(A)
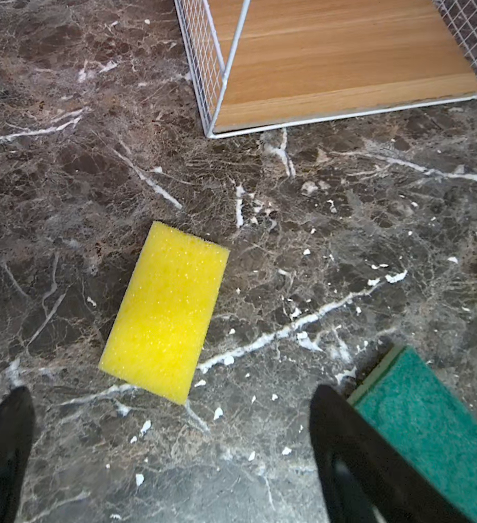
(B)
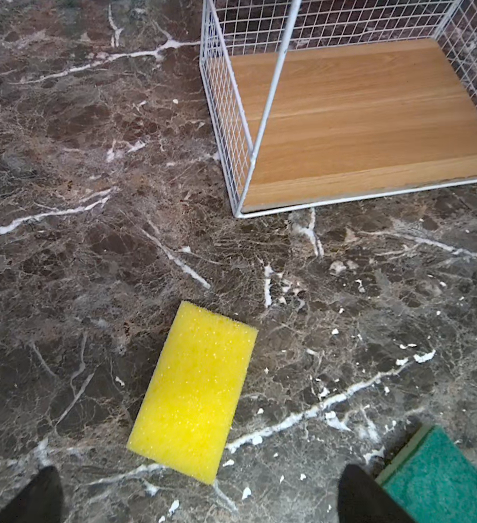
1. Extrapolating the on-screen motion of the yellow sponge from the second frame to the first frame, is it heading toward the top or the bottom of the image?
the top
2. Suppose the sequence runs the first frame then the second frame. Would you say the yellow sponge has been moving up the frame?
no
